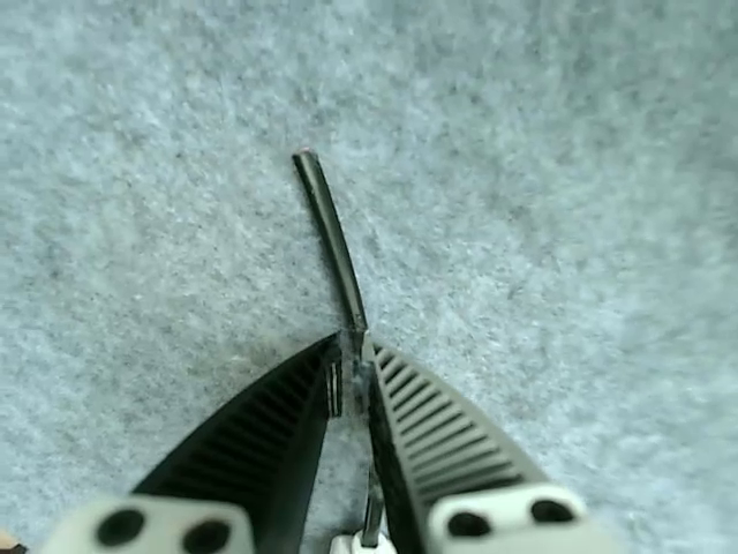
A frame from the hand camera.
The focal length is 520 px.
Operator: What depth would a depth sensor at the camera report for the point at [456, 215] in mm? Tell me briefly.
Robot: Its depth is about 117mm.
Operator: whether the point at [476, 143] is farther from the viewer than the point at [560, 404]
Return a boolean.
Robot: false
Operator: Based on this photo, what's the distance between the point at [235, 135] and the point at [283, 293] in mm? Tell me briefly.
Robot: Approximately 41mm.
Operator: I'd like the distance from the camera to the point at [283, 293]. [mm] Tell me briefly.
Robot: 133mm from the camera.
